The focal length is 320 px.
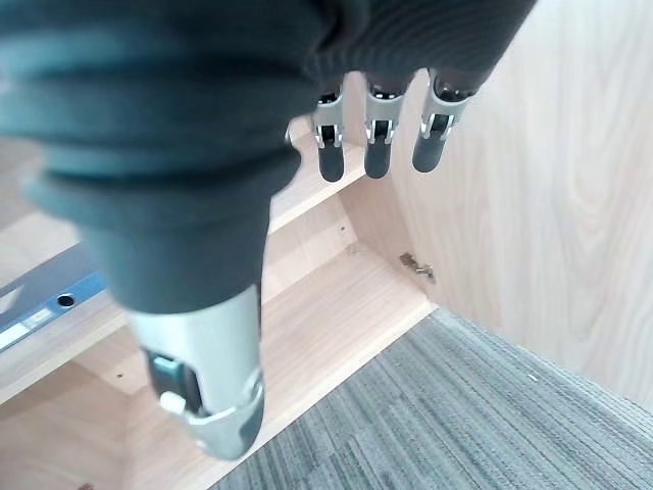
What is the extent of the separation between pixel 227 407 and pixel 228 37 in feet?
0.247

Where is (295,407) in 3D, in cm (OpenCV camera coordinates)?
(-2.7, 25.8, 56.9)

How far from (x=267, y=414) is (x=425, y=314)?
0.337 m

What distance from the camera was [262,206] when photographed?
0.062 m

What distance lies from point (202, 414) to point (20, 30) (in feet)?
0.251

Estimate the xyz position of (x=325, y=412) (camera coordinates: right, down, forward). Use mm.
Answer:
(26, 255, 544)

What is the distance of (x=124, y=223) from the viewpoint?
51 millimetres

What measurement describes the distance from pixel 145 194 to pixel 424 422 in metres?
0.551

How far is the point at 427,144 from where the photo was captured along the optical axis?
6.69 inches

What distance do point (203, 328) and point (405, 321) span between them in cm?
58.1

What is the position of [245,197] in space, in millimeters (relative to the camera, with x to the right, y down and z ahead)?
(-11, -11, 56)

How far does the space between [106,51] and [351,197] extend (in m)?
0.617

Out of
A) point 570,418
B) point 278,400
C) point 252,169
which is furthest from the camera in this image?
point 278,400

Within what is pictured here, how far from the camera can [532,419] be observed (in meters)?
0.442

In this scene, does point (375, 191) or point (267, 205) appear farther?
point (375, 191)

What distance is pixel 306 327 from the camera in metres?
0.646

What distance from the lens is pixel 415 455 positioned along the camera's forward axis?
1.548 ft

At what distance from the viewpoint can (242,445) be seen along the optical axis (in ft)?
0.297

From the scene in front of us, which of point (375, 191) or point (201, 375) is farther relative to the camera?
point (375, 191)

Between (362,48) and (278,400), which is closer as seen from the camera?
(362,48)

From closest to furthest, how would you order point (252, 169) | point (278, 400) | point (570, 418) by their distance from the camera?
point (252, 169) → point (570, 418) → point (278, 400)

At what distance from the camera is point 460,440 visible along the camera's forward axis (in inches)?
18.23

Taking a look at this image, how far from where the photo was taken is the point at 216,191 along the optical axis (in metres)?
0.052
